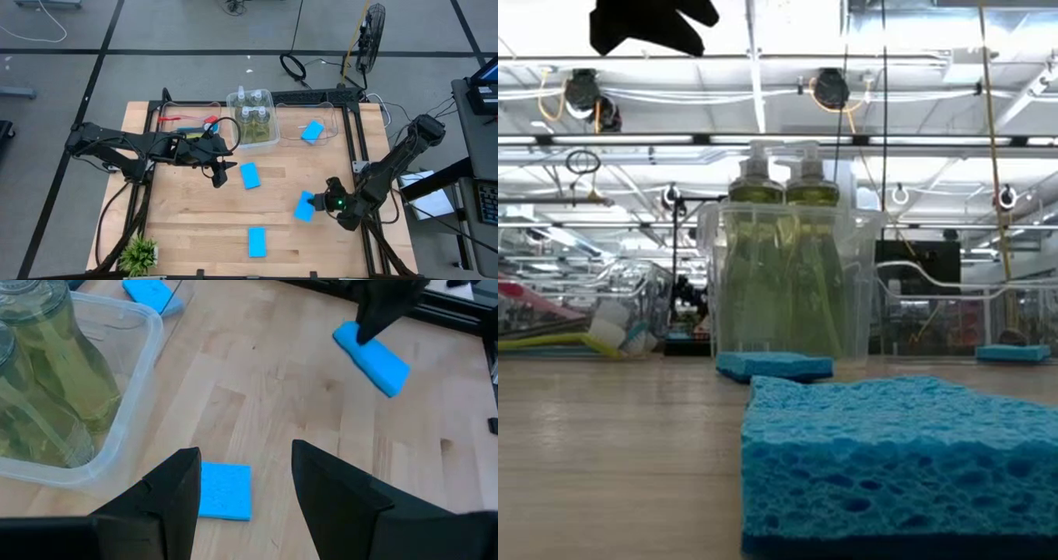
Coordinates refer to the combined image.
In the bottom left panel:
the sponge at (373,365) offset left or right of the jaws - Right 0.18m
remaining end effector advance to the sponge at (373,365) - 0.25m
